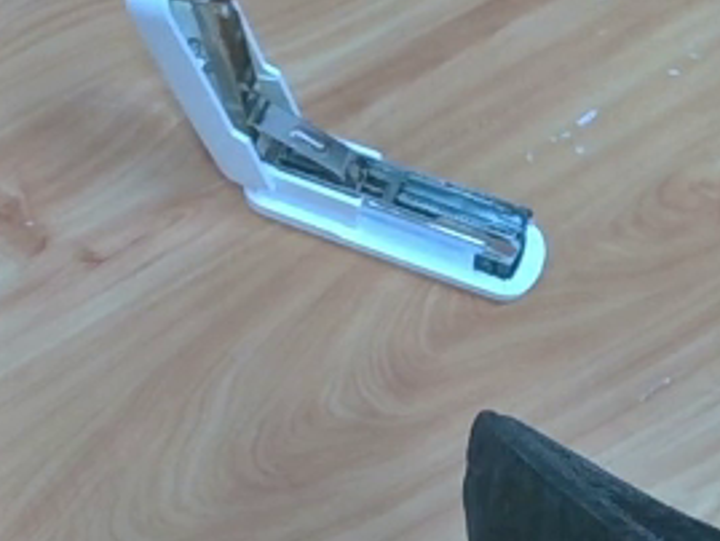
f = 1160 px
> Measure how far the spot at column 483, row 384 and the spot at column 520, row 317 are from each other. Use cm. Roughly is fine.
About 3 centimeters
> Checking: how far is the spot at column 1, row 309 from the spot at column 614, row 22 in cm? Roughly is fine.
About 25 centimeters
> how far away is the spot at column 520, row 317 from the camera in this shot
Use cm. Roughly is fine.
About 41 centimeters
